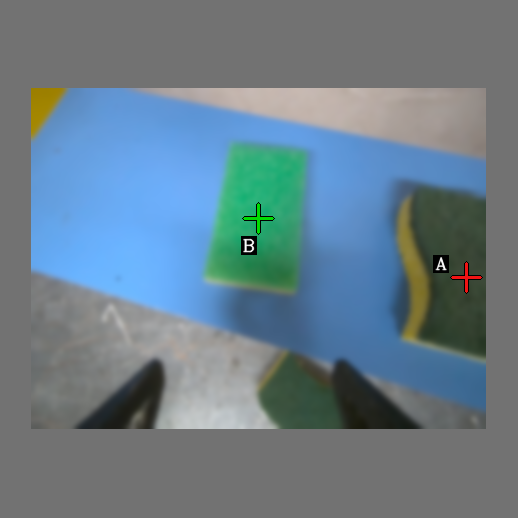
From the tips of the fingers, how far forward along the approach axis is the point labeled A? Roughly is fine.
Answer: 46 millimeters ahead.
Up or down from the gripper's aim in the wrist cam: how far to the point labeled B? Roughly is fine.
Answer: Estimate: 47 millimeters up.
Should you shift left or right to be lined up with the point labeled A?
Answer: The point labeled A? right.
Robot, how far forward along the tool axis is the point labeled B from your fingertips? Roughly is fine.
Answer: 82 millimeters ahead.
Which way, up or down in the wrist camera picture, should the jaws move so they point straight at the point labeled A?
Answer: Up, in the image.
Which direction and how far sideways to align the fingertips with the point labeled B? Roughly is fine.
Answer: Estimate: 9 millimeters to the right.
